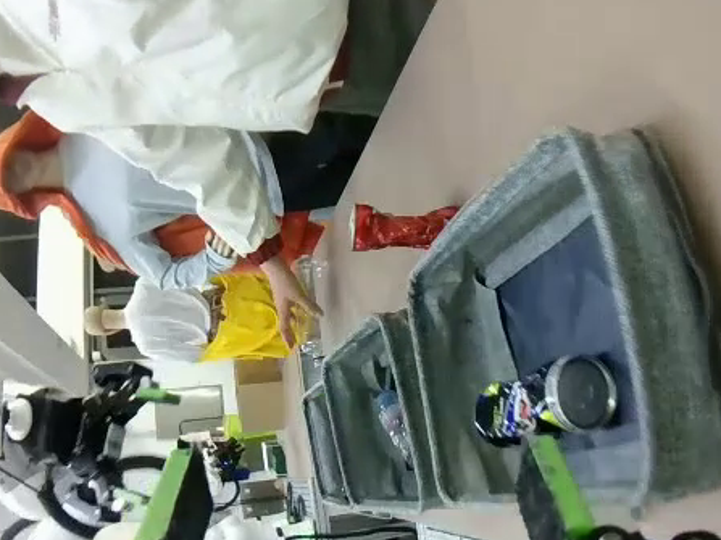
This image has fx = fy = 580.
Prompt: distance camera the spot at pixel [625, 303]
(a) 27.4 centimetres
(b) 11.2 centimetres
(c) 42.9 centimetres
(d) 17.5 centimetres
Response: (a)

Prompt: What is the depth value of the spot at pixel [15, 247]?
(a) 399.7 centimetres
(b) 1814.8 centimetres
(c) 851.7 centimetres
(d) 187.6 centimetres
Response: (a)

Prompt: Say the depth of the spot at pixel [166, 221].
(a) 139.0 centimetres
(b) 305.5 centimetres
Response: (a)

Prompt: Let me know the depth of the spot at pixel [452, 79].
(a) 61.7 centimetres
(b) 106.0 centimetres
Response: (a)

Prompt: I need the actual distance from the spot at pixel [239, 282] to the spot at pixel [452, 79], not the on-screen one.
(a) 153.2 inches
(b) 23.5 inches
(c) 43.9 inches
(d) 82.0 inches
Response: (d)

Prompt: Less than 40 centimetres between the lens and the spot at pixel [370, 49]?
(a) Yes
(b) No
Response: (b)

